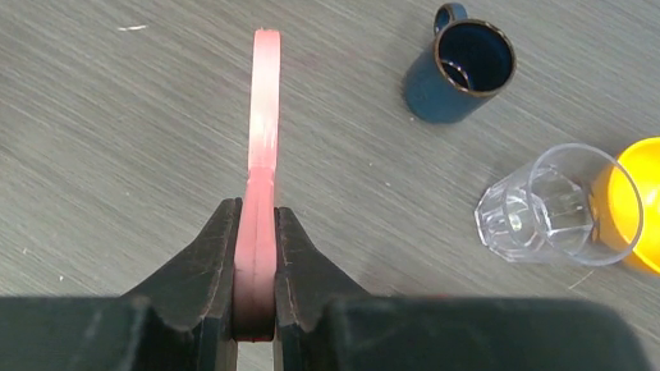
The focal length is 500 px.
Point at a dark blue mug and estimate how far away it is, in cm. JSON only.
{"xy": [466, 67], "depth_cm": 41.7}
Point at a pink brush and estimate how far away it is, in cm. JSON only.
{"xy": [256, 248], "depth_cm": 10.6}
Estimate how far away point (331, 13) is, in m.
0.456
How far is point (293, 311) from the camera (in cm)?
7.2
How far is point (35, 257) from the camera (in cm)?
37.1
